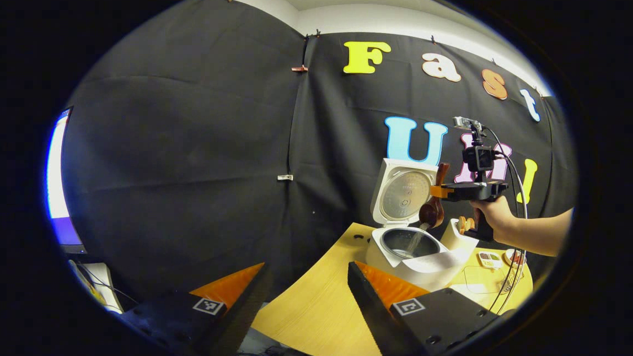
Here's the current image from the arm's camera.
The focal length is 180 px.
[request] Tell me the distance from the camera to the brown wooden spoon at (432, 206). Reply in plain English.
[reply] Around 16.8 in.
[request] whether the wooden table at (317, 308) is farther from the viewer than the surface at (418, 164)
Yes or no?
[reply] no
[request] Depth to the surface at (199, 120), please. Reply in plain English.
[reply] Around 19.4 in.
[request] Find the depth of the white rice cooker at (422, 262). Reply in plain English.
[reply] 13.0 in, roughly.
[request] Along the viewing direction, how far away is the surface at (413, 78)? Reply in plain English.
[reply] I'd estimate 28.5 in.
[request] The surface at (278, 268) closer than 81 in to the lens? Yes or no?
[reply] yes
